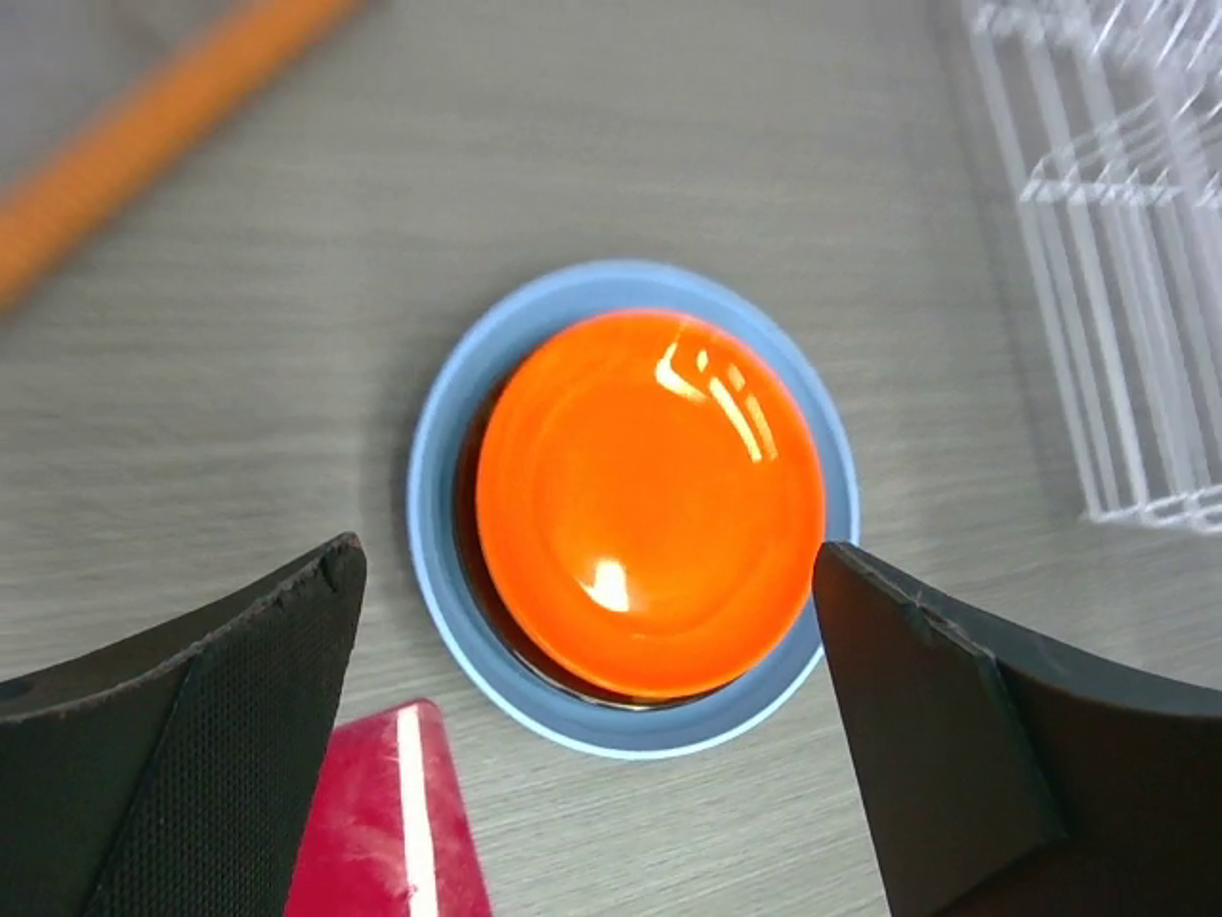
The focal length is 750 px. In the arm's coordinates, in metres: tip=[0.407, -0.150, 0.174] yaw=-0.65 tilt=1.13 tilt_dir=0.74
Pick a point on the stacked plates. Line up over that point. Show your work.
Stacked plates: at (650, 501)
Spot straight below the gripper: (464, 590)
Offset right in the picture ≈ 0.075 m
Offset up in the picture ≈ 0.037 m
Picture right, in the arm's axes = (cos(yaw), sin(yaw)) = (cos(-0.65), sin(-0.65)) = (0.796, -0.605)
Picture up, in the arm's axes = (-sin(yaw), cos(yaw)) = (0.605, 0.796)
Move = offset right × picture right + offset up × picture up = 0.075 × (0.796, -0.605) + 0.037 × (0.605, 0.796) = (0.082, -0.016) m
Target = tip + move = (0.407, -0.150) + (0.082, -0.016) = (0.489, -0.166) m
Length of the move = √(0.082² + (-0.016)²) = 0.084 m
Lined up before the move (within 0.02 m)? 0.084 ≥ 0.02, so no
